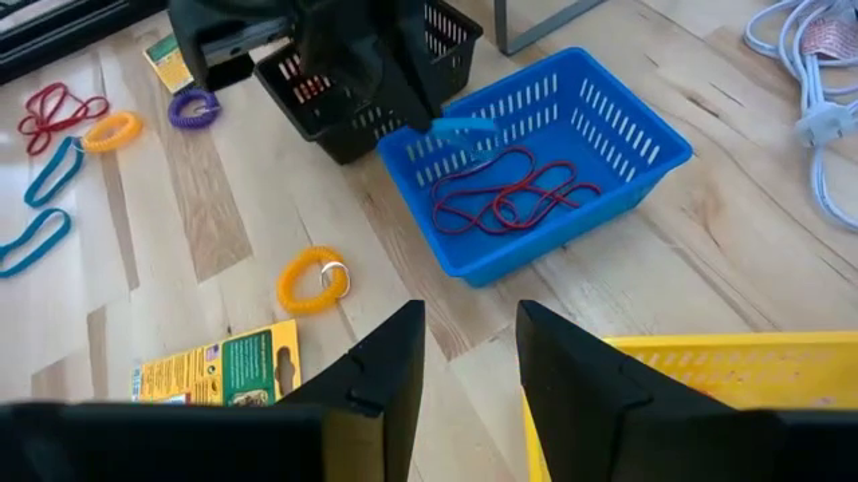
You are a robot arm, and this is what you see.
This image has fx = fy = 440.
- Give the distance from the end effector fingertips to the orange coil seen at x=313, y=280. Measure in cm. Leave out the unit.
= 21.8
- From fingertips to the black bin seen at x=343, y=131, what's the distance (cm)? Leave out the unit.
= 23.8
